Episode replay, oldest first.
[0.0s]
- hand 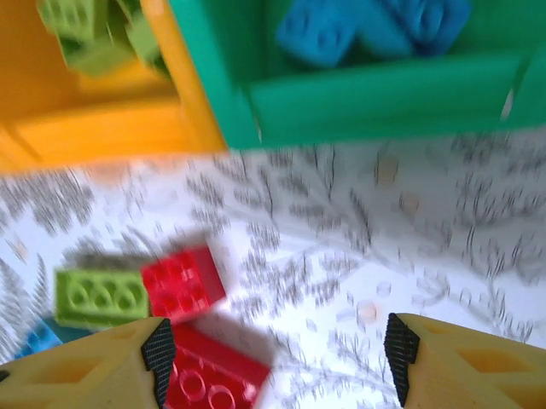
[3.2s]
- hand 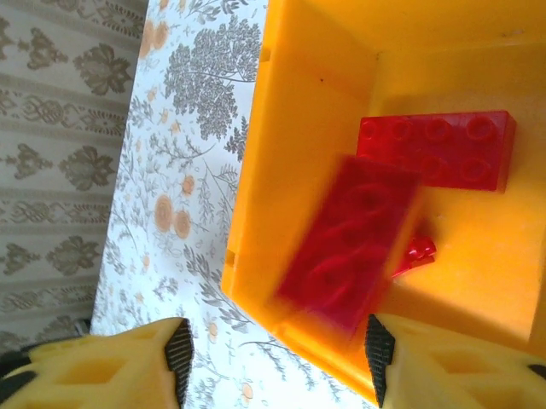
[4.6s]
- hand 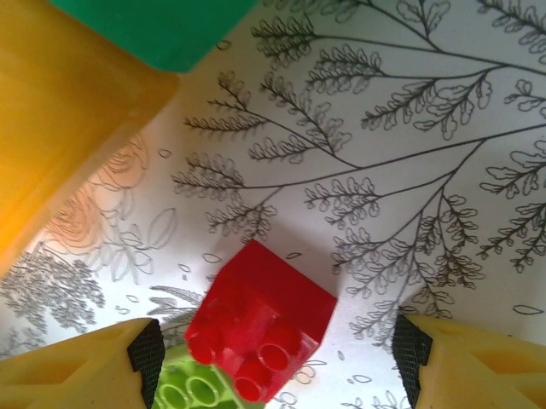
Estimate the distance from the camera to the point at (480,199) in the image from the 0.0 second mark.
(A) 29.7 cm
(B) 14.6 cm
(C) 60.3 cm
(B)
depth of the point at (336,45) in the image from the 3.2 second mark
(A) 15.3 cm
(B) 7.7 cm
(A)
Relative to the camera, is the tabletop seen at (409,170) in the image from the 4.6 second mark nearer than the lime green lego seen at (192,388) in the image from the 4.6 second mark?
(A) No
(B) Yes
(B)
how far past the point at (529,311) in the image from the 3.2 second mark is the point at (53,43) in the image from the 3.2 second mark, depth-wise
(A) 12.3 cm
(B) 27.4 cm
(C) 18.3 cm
(B)
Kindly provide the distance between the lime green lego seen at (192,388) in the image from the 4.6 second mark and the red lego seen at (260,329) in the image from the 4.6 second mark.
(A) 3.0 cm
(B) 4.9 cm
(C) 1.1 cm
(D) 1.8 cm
(B)
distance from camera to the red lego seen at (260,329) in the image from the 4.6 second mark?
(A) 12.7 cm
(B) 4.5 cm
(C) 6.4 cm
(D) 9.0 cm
(D)
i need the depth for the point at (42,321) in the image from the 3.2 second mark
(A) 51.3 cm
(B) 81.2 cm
(A)
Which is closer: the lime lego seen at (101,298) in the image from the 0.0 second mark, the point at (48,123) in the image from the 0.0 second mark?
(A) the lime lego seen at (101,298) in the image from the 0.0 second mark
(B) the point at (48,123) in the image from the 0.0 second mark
(B)
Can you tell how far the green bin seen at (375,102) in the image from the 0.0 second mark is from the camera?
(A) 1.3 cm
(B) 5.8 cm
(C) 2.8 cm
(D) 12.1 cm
(D)
